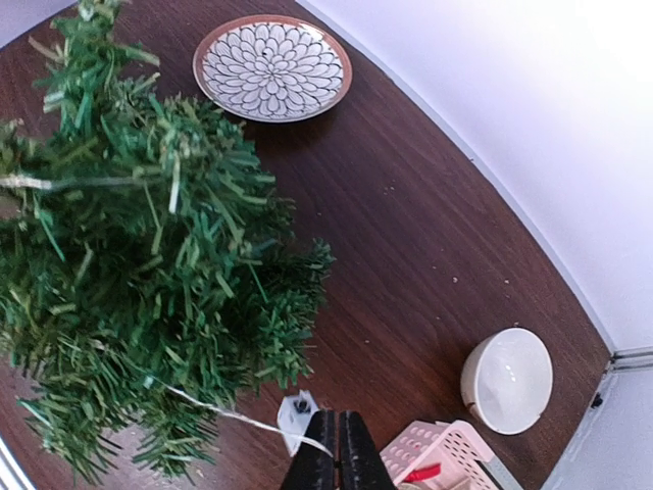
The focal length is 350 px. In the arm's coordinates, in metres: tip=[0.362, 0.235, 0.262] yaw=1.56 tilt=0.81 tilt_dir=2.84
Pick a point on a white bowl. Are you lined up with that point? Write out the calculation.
White bowl: pixel (506, 382)
Where the gripper would land if it went straight down: (265, 384)
Gap right in the image ≈ 0.274 m
Gap up in the image ≈ -0.017 m
Image right, in the arm's axes = (cos(yaw), sin(yaw)) = (cos(1.56), sin(1.56)) = (0.011, 1.000)
Image up, in the arm's axes = (-sin(yaw), cos(yaw)) = (-1.000, 0.011)
Move = gap right × image right + gap up × image up = 0.274 × (0.011, 1.000) + (-0.017) × (-1.000, 0.011) = (0.020, 0.274) m
Goal = tip + move = (0.362, 0.235) + (0.020, 0.274) = (0.382, 0.509) m
Length of the move = √(0.020² + 0.274²) = 0.275 m
Lined up (within 0.02 m)? 0.275 ≥ 0.02, so no
